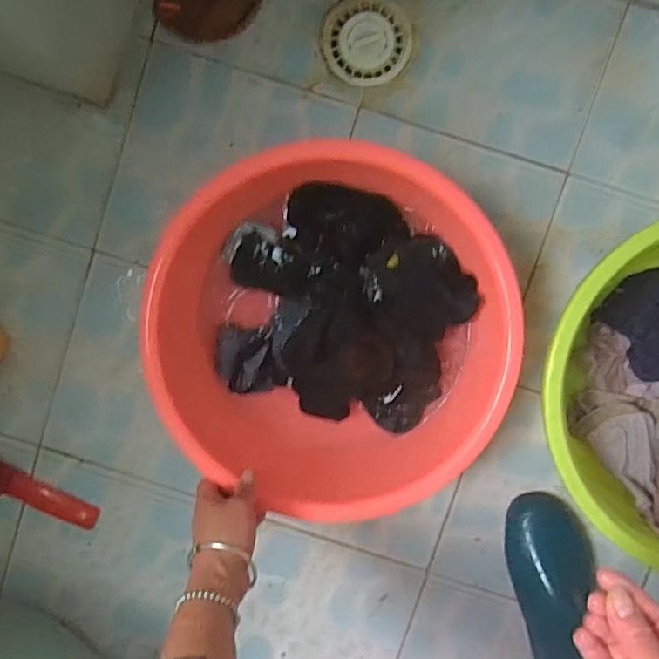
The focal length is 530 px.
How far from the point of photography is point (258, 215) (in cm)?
54.2

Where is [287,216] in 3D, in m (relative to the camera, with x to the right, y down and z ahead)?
(-0.044, -0.117, 0.546)

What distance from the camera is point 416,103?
0.59 m

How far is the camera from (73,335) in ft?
2.08

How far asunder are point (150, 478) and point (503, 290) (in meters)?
0.47

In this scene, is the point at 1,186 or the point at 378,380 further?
the point at 1,186

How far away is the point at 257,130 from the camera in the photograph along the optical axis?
610 mm

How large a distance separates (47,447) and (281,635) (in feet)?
1.20

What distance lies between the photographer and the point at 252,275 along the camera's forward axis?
0.58m

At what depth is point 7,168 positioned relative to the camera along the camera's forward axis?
0.60 m

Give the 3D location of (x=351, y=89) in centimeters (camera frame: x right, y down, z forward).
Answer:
(2.5, -27.5, 60.2)

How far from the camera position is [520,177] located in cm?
59.5

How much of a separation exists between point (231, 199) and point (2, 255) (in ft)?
1.01

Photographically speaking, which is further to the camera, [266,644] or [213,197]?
[266,644]

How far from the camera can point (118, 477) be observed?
64.4cm

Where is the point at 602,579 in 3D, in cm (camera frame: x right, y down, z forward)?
(17.3, 15.8, 33.4)

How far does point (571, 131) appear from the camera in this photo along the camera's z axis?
593 millimetres

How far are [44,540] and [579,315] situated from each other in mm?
662

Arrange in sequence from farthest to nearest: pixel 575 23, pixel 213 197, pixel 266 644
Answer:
pixel 266 644
pixel 575 23
pixel 213 197

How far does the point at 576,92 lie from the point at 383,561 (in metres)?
0.59

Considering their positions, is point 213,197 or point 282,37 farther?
point 282,37

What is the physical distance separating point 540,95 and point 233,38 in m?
0.35

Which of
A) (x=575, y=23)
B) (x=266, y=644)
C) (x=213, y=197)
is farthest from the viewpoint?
(x=266, y=644)
